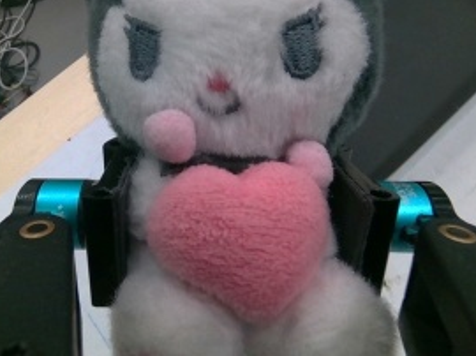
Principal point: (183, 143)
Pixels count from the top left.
Determine the 3D coordinates of the pink heart in the camera frame, defined as x forward, y right, z up, and express them in centimetres.

5.3, 0.8, -1.2

xyz of the small dark plush toy relative to the camera, in centimetres, axes x forward, y right, z up.

6.0, 0.8, 1.4

